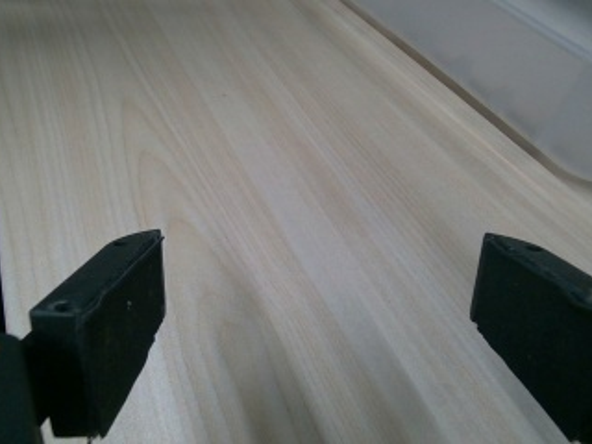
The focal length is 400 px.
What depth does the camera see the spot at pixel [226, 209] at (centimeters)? 16.7
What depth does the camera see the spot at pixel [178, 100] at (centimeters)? 20.7
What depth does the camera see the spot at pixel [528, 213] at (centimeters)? 16.1
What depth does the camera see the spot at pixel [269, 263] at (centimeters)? 15.3
